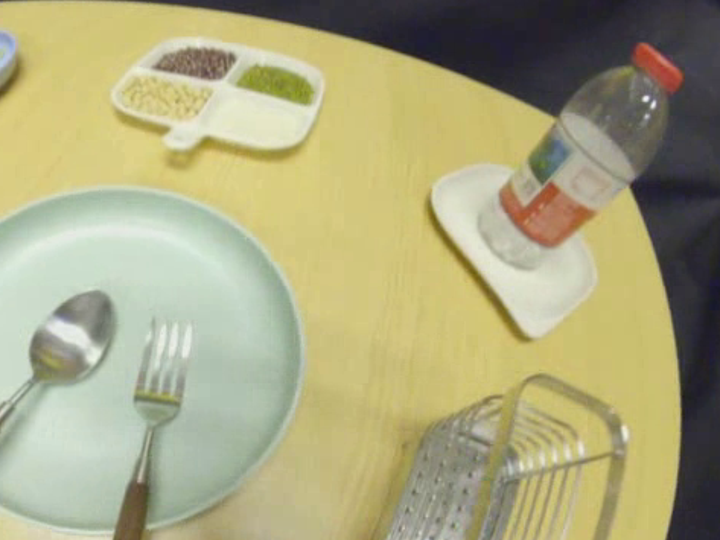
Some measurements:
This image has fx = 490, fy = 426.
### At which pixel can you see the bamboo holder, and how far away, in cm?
No bamboo holder in view

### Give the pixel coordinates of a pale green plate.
(201, 271)

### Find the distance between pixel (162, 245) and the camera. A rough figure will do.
27 cm

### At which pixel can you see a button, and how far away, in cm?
Not in frame

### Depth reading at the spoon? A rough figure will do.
16 cm

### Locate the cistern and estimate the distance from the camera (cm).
Not visible

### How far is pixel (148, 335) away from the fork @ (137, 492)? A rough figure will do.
10 cm

